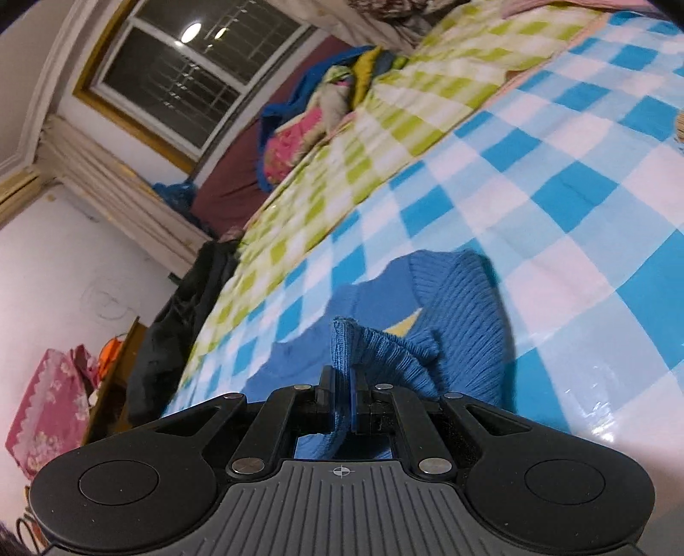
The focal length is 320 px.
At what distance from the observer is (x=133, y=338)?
1.35 metres

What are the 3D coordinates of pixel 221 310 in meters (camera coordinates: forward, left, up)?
(0.745, 0.297, -0.036)

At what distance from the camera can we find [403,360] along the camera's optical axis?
0.15m

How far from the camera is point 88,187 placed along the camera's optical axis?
183.0cm

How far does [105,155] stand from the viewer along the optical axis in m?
1.80

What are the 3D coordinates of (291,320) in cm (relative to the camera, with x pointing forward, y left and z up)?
(40.7, 6.5, -3.2)

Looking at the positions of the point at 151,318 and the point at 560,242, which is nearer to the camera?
the point at 560,242

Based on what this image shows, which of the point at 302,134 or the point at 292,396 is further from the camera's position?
the point at 302,134

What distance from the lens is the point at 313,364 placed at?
0.30 metres

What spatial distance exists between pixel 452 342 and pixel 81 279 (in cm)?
246.2

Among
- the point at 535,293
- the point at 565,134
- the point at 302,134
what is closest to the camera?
the point at 535,293

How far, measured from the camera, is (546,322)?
5.94 inches

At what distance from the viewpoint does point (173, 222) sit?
2.08m

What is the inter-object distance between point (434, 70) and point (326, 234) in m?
0.44

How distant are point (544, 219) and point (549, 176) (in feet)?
0.16

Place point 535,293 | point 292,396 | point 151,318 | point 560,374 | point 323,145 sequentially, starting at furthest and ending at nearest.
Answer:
point 151,318
point 323,145
point 535,293
point 560,374
point 292,396

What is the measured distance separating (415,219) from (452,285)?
13.8 centimetres

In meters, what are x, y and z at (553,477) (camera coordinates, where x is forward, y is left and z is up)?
(0.045, -0.041, -0.036)

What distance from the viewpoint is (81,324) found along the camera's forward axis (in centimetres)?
157.2

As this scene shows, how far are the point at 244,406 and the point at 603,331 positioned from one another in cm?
16.2

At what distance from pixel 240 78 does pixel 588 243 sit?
7.864 feet

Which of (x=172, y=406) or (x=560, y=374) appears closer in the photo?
(x=560, y=374)

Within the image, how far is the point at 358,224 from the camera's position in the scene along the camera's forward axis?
16.06 inches
